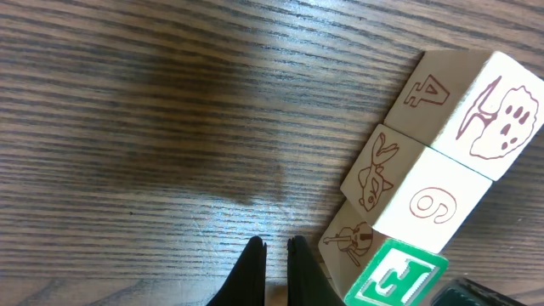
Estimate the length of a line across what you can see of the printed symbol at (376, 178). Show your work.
Real span ≈ 2.4 cm
Opposite edges: (362, 206), (394, 143)
Span in pixels = √((394 − 362)² + (206 − 143)²) = 71 px
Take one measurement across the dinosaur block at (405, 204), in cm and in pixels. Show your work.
Real span ≈ 3.0 cm
Opposite edges: (389, 235), (434, 150)
Span in pixels = √((434 − 389)² + (235 − 150)²) = 96 px
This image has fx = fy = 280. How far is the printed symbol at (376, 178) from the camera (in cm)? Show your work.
Depth = focal length × real span ÷ span in pixels = 280 × 2.4 ÷ 71 = 9.5 cm
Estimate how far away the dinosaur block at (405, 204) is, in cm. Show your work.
Depth = focal length × real span ÷ span in pixels = 280 × 3.0 ÷ 96 = 8.8 cm
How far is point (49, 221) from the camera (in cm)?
10.2
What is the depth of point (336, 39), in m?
0.094
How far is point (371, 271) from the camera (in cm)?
9.2
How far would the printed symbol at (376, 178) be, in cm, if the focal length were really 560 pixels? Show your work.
Depth = focal length × real span ÷ span in pixels = 560 × 2.4 ÷ 71 = 18.9 cm
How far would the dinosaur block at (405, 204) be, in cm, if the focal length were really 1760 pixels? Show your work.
Depth = focal length × real span ÷ span in pixels = 1760 × 3.0 ÷ 96 = 55.0 cm
